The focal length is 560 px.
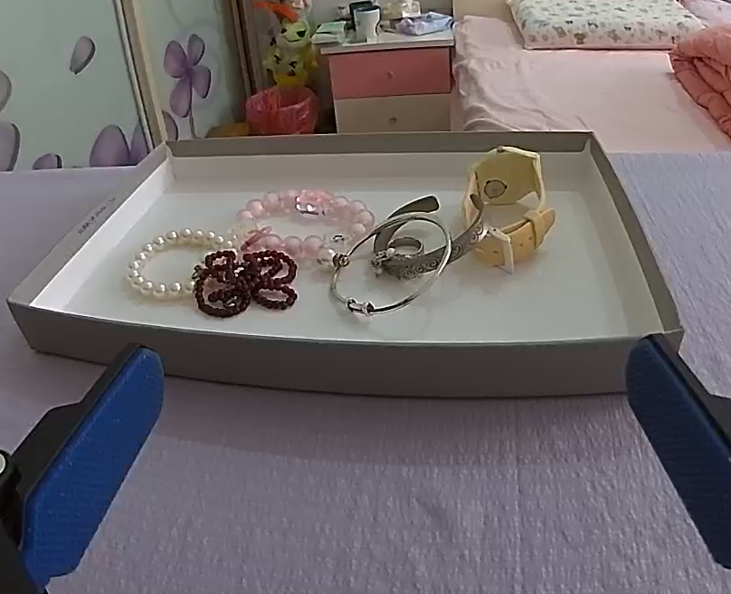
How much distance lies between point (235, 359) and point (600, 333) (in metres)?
0.168

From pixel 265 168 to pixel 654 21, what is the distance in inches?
66.07

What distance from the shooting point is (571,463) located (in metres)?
0.201

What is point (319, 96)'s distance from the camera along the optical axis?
2.055 m

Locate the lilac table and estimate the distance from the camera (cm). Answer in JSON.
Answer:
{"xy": [488, 547], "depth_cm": 18.0}

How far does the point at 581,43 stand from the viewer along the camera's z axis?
153.6 centimetres

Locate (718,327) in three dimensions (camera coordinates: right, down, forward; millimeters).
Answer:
(175, 23, 241)

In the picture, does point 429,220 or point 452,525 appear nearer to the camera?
point 452,525

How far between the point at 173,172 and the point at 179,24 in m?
1.481

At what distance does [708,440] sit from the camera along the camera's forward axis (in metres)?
0.074

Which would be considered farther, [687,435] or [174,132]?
[174,132]

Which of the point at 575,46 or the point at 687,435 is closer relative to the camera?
the point at 687,435

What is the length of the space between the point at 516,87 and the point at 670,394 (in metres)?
1.431

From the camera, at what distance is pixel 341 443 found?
0.224 metres

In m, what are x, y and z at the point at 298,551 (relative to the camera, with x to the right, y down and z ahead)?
(-0.025, 0.093, 0.187)

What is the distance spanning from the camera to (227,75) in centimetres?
202.8

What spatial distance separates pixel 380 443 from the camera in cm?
22.3

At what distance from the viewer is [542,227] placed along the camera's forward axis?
0.294 m
